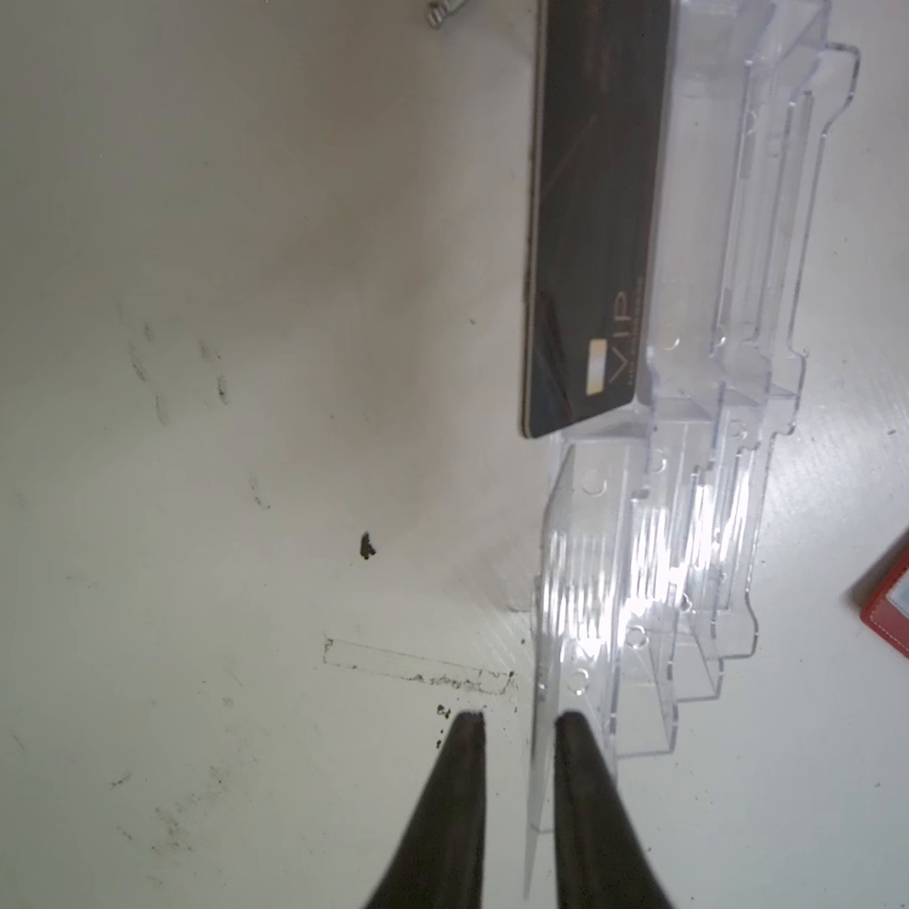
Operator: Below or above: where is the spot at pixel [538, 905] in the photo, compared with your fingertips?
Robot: below
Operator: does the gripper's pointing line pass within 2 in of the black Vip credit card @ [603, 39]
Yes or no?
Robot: no
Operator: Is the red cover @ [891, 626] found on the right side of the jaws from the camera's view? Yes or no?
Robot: yes
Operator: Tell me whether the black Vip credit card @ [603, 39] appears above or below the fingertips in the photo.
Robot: above
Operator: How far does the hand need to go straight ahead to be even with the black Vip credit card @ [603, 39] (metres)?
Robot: 0.049 m
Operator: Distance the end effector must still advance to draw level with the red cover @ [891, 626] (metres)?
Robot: 0.115 m
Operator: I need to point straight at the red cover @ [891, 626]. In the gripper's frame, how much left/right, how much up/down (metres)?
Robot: 0.172 m right, 0.087 m down
